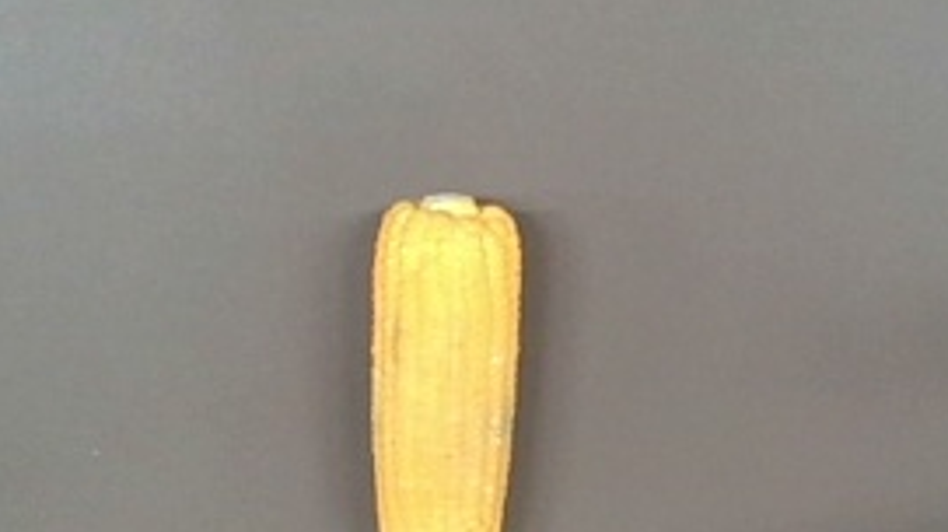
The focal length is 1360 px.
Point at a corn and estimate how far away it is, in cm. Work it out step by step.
Pixel: (446, 278)
Endpoints: (372, 409), (512, 415)
Span in the image = sqrt((512 - 372)^2 + (415 - 409)^2) = 140 px
Real span: about 4.9 cm
Depth = focal length * real span / span in the image = 1360 * 4.9 / 140 = 47.6 cm
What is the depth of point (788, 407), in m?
0.511
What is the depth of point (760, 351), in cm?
50.5
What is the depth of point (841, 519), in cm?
52.2
